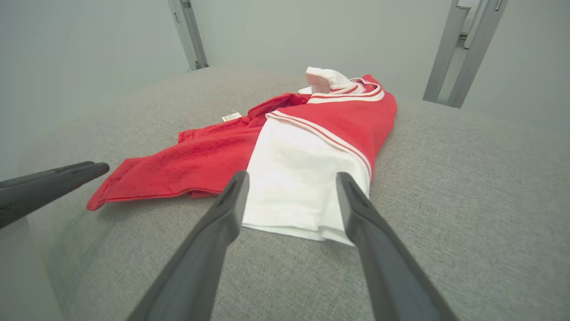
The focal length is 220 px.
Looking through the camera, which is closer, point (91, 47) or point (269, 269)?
point (269, 269)

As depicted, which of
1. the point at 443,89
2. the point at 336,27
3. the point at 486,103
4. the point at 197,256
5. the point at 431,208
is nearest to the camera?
the point at 197,256

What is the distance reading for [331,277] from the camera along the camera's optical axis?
0.150 meters

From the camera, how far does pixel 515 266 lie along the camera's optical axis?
14.1 centimetres

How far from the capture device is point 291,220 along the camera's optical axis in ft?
0.592

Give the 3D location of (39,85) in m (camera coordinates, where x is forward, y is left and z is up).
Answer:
(0.616, 0.732, 0.220)

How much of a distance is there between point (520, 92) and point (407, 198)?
0.552 meters

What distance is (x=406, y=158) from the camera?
8.91 inches

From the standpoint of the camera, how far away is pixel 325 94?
0.924 feet

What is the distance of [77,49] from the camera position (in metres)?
0.663

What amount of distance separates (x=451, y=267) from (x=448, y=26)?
1.932 feet

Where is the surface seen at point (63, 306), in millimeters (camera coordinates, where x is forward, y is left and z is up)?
(173, 187, -125)

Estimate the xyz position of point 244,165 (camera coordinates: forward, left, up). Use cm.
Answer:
(21.2, 3.8, -0.6)

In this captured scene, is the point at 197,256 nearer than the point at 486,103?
Yes

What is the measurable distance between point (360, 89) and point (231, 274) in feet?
0.892

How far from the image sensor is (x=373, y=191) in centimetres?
19.8

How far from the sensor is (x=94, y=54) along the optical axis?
27.71 inches

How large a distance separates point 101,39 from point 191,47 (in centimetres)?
36.2

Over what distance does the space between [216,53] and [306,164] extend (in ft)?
3.216

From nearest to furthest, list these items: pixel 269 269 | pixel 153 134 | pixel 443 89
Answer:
1. pixel 269 269
2. pixel 153 134
3. pixel 443 89

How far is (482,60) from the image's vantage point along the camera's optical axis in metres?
0.488

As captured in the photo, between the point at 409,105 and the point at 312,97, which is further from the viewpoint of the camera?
the point at 409,105

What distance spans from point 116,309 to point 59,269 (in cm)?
9.3
